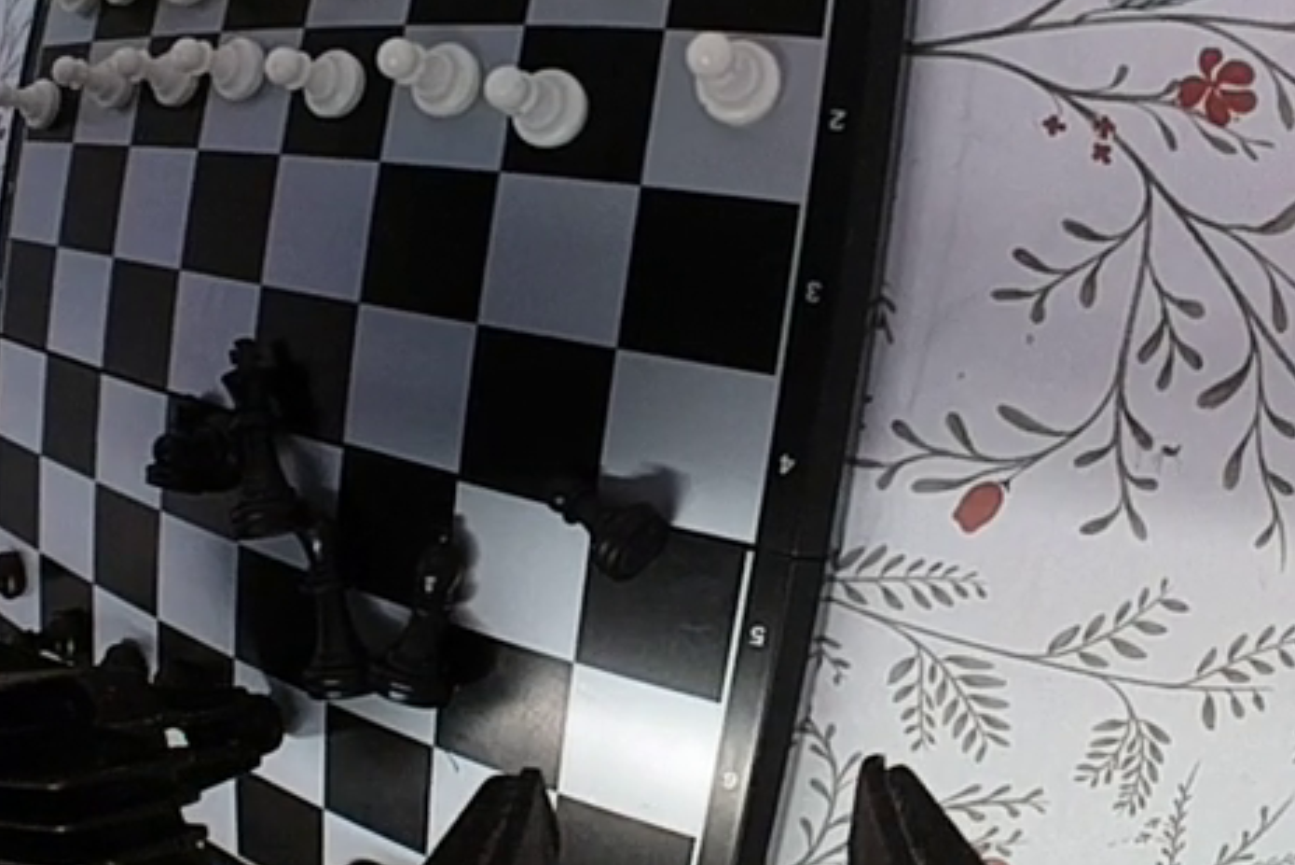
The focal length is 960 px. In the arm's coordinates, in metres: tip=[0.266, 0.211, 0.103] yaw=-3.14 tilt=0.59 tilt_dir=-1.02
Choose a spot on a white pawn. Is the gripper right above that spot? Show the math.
White pawn: pixel (546, 104)
Spot straight below the gripper: (852, 606)
Error right in the picture ~ -0.051 m
Error up in the picture ~ 0.099 m
Picture right, in the arm's axes = (cos(yaw), sin(yaw)) = (cos(-3.14), sin(-3.14)) = (-1.000, -0.002)
Picture up, in the arm's axes = (-sin(yaw), cos(yaw)) = (0.002, -1.000)
Move = error right * picture right + error up * picture up = -0.051 * (-1.000, -0.002) + 0.099 * (0.002, -1.000) = (0.051, -0.099) m
New position = tip + move = (0.266, 0.211) + (0.051, -0.099) = (0.317, 0.112) m
Length of the move = sqrt(0.051**2 + (-0.099)**2) = 0.111 m
Lined up (within 0.02 m)? 0.111 >= 0.02, so no
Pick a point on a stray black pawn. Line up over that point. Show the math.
Stray black pawn: pixel (627, 533)
Spot straight below the gripper: (852, 606)
Error right in the picture ~ -0.035 m
Error up in the picture ~ 0.019 m
Picture right, in the arm's axes = (cos(yaw), sin(yaw)) = (cos(-3.14), sin(-3.14)) = (-1.000, -0.002)
Picture up, in the arm's axes = (-sin(yaw), cos(yaw)) = (0.002, -1.000)
Move = error right * picture right + error up * picture up = -0.035 * (-1.000, -0.002) + 0.019 * (0.002, -1.000) = (0.035, -0.019) m
New position = tip + move = (0.266, 0.211) + (0.035, -0.019) = (0.301, 0.192) m
Length of the move = sqrt(0.035**2 + (-0.019)**2) = 0.040 m
Lined up already (within 0.02 m)? 0.040 >= 0.02, so no
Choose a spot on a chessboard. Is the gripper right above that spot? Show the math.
Chessboard: pixel (633, 303)
Spot straight below the gripper: (852, 606)
Error right in the picture ~ -0.038 m
Error up in the picture ~ 0.061 m
Picture right, in the arm's axes = (cos(yaw), sin(yaw)) = (cos(-3.14), sin(-3.14)) = (-1.000, -0.002)
Picture up, in the arm's axes = (-sin(yaw), cos(yaw)) = (0.002, -1.000)
Move = error right * picture right + error up * picture up = -0.038 * (-1.000, -0.002) + 0.061 * (0.002, -1.000) = (0.038, -0.061) m
New position = tip + move = (0.266, 0.211) + (0.038, -0.061) = (0.304, 0.150) m
Length of the move = sqrt(0.038**2 + (-0.061)**2) = 0.072 m
Lined up (within 0.02 m)? 0.072 >= 0.02, so no
